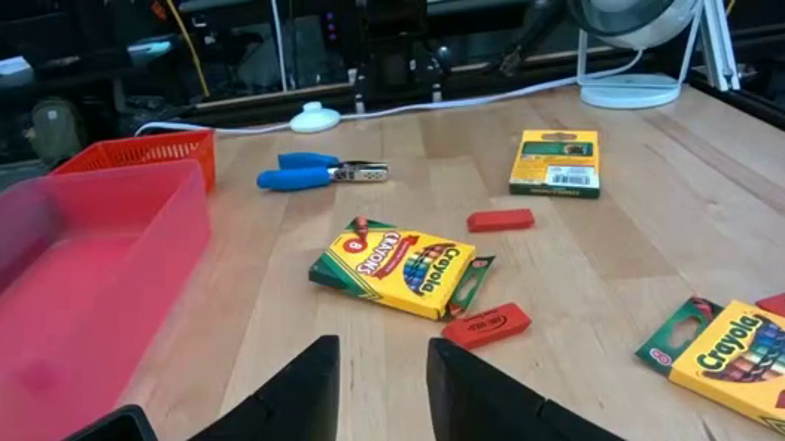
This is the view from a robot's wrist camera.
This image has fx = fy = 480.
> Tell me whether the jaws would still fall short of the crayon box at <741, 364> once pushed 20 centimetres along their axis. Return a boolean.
false
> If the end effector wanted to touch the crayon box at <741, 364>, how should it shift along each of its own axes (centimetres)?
right by 18.9 / down by 6.7 / forward by 11.0
